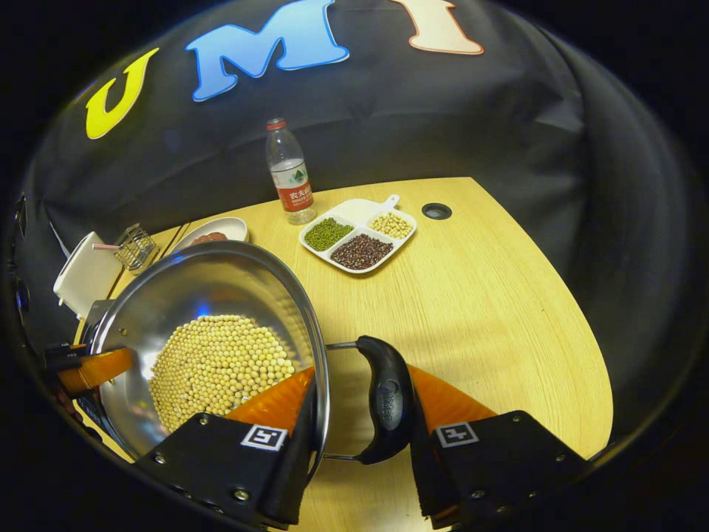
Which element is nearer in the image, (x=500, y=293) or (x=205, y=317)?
(x=205, y=317)

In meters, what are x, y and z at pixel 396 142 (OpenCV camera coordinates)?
(0.089, -0.300, 0.439)

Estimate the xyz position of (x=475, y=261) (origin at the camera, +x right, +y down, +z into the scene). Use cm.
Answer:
(16.7, -0.7, 29.5)

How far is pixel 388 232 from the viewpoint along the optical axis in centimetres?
35.4

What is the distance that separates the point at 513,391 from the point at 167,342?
37.8 cm

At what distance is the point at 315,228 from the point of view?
398 mm

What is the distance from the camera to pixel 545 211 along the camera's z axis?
1.434ft

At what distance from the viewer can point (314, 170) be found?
19.30 inches

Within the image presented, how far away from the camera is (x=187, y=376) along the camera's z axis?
0.165m

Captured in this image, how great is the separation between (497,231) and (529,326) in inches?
7.51

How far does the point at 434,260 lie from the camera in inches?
12.22

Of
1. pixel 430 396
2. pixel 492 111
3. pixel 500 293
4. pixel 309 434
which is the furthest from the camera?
pixel 492 111

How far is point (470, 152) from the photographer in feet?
1.433

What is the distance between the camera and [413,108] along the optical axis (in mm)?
373

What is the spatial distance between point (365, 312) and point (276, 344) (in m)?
0.117

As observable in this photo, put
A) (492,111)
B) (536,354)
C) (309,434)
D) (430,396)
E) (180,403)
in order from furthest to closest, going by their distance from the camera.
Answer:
(492,111), (536,354), (180,403), (430,396), (309,434)

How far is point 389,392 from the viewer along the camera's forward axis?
9.6cm

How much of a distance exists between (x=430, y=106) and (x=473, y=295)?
16.95 inches

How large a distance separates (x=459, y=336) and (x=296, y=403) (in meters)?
0.193

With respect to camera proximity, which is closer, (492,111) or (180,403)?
(180,403)

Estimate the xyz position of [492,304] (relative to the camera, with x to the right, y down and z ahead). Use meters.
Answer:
(0.163, 0.051, 0.241)

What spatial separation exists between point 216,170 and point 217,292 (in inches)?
17.01

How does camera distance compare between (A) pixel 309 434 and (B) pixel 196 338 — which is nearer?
(A) pixel 309 434
